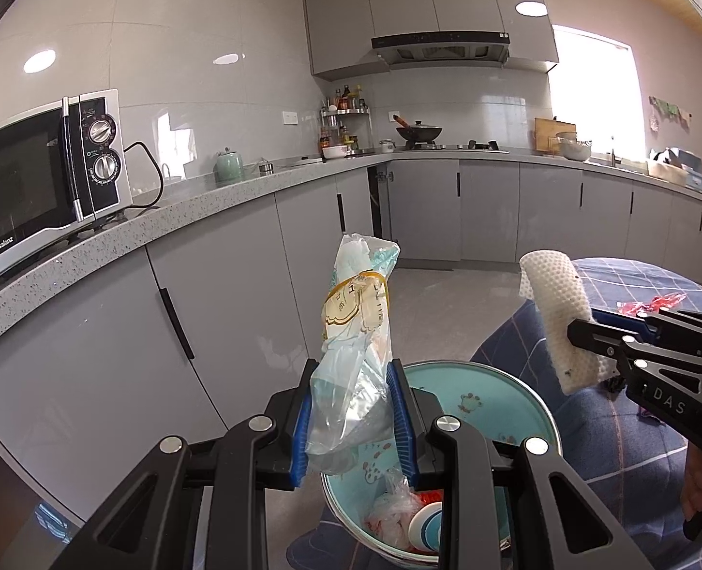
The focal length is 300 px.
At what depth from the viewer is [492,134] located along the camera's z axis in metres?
1.899

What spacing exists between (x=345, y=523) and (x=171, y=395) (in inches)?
17.11

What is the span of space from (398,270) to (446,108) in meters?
1.336

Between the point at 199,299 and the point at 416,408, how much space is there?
1.758 feet

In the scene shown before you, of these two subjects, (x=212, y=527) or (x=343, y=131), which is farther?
(x=343, y=131)

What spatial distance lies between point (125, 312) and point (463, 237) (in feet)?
6.016

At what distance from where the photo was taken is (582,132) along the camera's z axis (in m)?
1.579

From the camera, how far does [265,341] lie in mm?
737

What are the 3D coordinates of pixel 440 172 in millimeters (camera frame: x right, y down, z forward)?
(541, -690, 1675)

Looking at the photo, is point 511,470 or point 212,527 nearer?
point 212,527

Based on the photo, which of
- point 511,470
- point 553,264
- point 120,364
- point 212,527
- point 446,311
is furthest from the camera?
point 446,311

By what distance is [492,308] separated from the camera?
147.5 centimetres

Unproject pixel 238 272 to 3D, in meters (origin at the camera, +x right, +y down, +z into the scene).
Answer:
(-0.247, -0.028, 0.626)

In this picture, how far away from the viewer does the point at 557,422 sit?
0.221m

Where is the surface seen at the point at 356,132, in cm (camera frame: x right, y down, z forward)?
(4.7, -126.8, 224.7)

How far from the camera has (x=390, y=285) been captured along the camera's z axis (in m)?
1.825

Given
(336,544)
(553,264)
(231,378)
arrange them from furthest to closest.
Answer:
(231,378) → (336,544) → (553,264)

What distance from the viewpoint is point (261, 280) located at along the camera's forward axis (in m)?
0.705

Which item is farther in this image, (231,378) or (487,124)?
(487,124)

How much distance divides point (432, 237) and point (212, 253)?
1578 millimetres

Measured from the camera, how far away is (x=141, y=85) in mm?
724

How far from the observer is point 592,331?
0.138 m

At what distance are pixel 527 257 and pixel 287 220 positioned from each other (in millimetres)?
690
